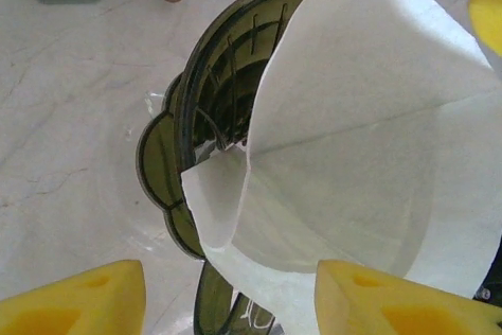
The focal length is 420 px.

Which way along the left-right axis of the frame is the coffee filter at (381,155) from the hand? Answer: right
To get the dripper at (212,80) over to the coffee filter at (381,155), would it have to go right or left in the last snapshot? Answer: right
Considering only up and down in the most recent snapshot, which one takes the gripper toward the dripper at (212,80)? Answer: up
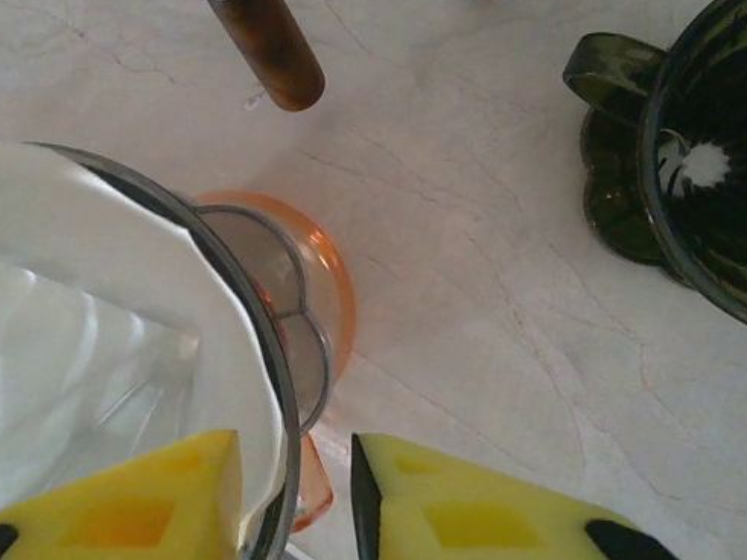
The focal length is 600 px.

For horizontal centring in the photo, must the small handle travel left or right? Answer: left
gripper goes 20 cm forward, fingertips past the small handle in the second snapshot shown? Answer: yes
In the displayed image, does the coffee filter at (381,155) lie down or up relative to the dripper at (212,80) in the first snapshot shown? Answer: down
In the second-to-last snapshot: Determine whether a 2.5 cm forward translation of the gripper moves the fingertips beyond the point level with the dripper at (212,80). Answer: no
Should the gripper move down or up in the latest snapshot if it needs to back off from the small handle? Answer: down
